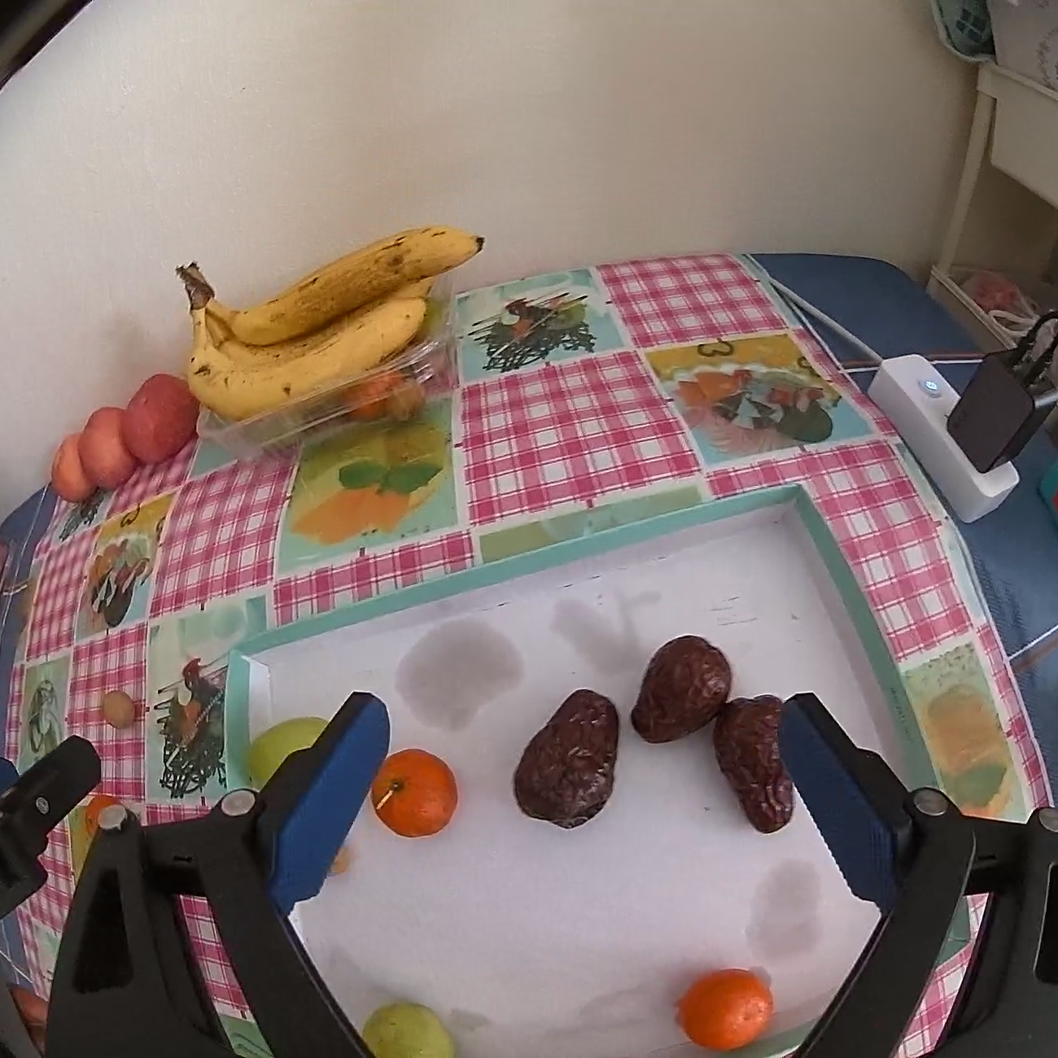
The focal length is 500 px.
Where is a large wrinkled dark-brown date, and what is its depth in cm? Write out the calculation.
Location: (566, 766)
Edge pixels: (530, 740), (614, 777)
Apparent span = sqrt((614 - 530)**2 + (777 - 740)**2) = 92 px
Physical span ~ 3.3 cm
Depth = focal length * physical span / apparent span = 500 * 3.3 / 92 = 17.9 cm
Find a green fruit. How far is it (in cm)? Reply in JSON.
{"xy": [290, 736], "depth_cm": 17.2}
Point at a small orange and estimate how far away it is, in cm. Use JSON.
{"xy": [412, 795], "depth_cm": 16.6}
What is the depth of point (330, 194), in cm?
27.0
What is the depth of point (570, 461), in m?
0.261
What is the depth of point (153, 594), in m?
0.253
